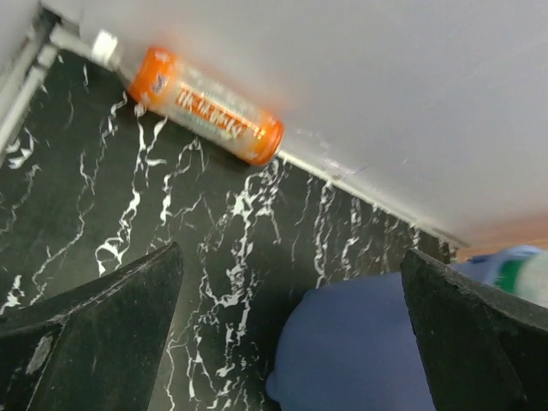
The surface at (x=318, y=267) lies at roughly 52 cm from the camera.
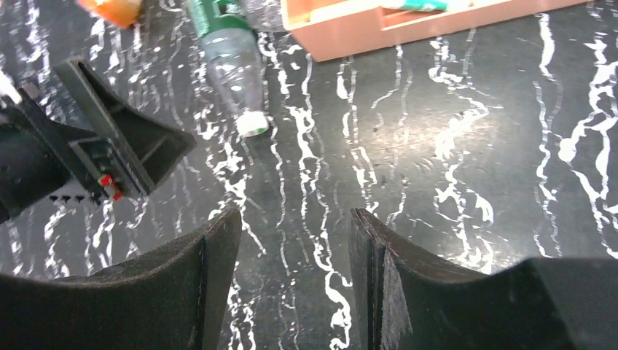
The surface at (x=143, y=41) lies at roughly 44 cm from the camera.
